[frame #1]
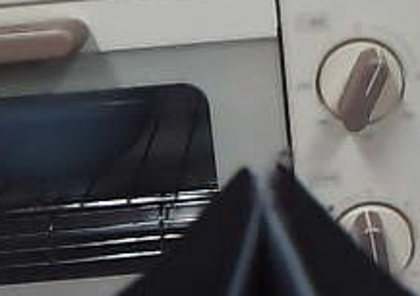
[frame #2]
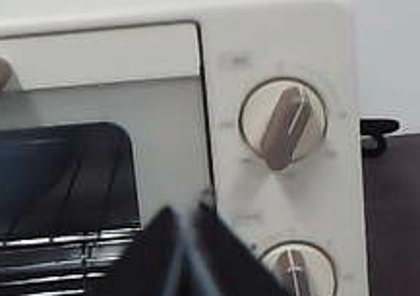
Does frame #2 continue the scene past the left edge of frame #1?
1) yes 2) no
2
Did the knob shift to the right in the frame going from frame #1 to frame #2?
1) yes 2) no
2
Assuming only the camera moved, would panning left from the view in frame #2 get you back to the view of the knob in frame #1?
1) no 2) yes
2
